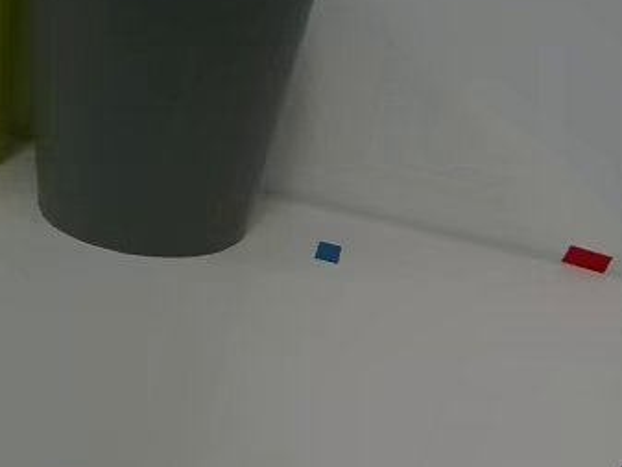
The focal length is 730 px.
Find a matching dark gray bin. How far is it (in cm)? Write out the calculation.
Position in the image: (161, 67)
Edges: (32, 43), (277, 107)
Span in the image = sqrt((277 - 32)^2 + (107 - 43)^2) = 253 px
Real span ≈ 16.2 cm
Depth = focal length * real span / span in the image = 730 * 16.2 / 253 = 46.7 cm
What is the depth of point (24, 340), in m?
0.380
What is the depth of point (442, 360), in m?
0.470
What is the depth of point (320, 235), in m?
0.620
